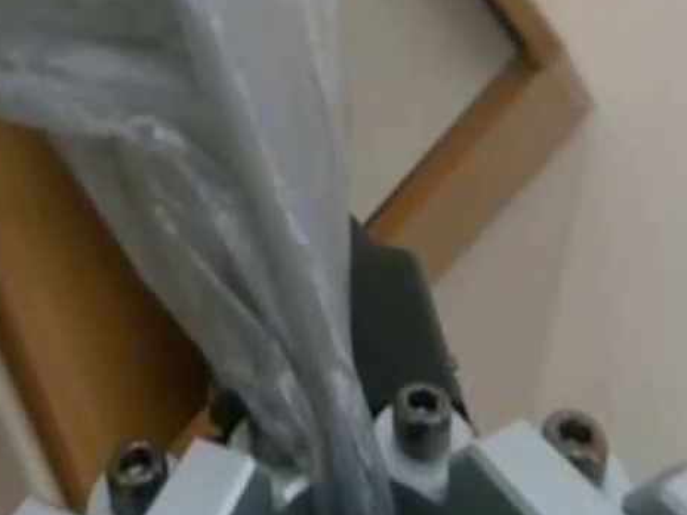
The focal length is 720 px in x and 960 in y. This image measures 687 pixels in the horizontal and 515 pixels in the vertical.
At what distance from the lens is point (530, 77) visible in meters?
0.379

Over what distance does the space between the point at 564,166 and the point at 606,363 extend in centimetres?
14.0

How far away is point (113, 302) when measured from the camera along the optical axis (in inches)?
24.16

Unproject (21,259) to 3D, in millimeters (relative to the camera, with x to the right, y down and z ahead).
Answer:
(-266, 2, 574)

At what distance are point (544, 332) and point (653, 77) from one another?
0.656 feet

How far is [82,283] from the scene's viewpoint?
1.968 feet

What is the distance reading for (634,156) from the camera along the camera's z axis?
677 millimetres

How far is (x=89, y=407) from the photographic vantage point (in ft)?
1.785

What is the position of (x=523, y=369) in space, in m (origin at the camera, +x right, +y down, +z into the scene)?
(0.170, 0.079, 0.726)

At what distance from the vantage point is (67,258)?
1.970 ft

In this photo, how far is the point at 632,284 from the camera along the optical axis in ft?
2.244

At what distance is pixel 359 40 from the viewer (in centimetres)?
41.1

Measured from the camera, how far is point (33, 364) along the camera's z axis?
1.755 ft

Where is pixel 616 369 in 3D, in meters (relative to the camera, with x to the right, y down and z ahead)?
(0.245, 0.074, 0.695)
